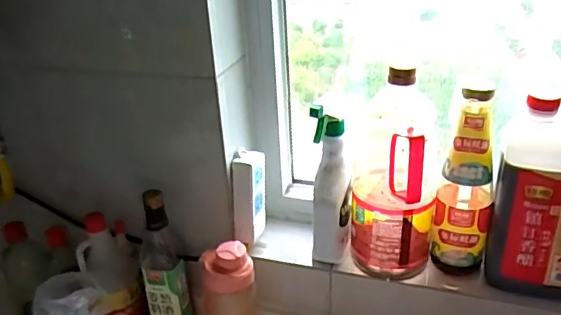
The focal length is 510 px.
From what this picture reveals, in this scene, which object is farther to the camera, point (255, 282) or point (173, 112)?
point (173, 112)

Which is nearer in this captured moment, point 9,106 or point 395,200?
point 395,200

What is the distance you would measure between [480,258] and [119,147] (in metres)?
0.621

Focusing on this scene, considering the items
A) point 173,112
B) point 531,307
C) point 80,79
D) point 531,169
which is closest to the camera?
point 531,169

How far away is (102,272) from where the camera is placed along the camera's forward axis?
879 millimetres

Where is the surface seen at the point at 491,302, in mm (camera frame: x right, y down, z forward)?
(320, 220, 782)

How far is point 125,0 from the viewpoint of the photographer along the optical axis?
2.723 feet

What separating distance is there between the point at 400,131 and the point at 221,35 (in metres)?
0.304

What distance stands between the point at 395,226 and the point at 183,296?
14.79 inches

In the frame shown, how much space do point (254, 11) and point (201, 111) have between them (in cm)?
26.4

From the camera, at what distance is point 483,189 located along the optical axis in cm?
73.9

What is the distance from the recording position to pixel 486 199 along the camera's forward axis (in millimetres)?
737

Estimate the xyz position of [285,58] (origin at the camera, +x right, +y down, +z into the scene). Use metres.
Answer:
(0.008, -0.153, 0.797)

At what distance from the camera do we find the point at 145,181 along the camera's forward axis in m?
0.946

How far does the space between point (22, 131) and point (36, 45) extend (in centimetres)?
13.8

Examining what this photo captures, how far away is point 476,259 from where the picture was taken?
29.80 inches

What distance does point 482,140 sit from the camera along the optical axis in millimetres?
663

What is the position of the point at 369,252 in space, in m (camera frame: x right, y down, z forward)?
(0.130, 0.139, 0.751)

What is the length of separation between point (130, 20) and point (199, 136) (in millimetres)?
232

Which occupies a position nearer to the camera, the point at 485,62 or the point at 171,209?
the point at 485,62

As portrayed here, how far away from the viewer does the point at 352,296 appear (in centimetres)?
82.4

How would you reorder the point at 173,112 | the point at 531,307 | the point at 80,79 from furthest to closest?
the point at 173,112
the point at 80,79
the point at 531,307

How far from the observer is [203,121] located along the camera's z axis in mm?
943
